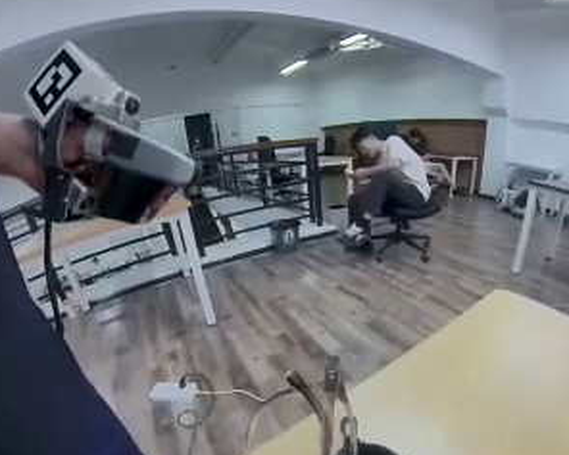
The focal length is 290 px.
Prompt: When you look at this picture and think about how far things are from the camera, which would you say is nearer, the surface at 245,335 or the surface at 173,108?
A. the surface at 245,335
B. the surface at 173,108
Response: A.

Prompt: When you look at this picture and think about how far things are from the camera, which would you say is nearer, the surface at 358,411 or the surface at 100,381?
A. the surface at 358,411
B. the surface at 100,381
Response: A.

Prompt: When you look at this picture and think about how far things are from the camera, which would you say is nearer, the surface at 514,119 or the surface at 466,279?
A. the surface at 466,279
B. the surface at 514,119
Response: A.

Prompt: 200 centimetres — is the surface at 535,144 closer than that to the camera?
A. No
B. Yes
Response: A.

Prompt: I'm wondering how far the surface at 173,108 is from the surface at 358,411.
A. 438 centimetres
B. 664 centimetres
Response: B.

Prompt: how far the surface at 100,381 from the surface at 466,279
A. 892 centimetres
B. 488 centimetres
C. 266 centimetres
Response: C.

